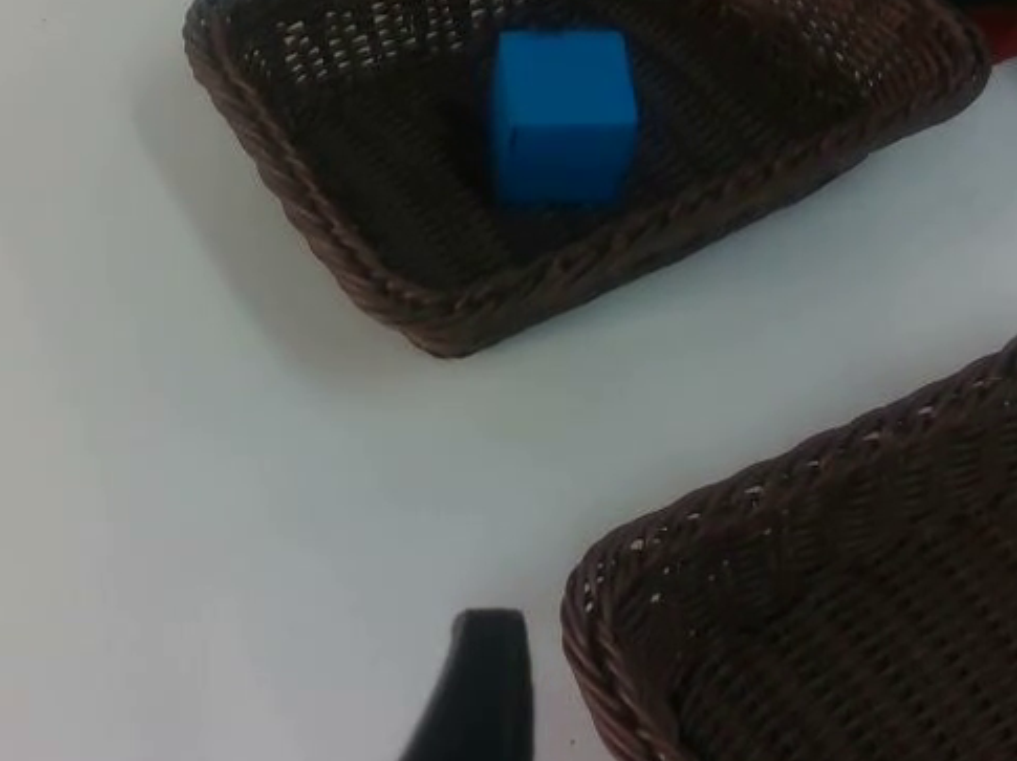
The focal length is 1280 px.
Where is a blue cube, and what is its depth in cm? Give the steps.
Location: (565, 101)
Endpoints: (564, 32), (564, 204)
Span in the image = 204 - 32 = 172 px
Actual span ≈ 6.8 cm
Distance = focal length · actual span / span in the image = 1280 · 6.8 / 172 = 50.6 cm
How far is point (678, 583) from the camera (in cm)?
40.9
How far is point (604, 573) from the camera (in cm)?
39.2
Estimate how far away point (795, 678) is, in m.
0.43
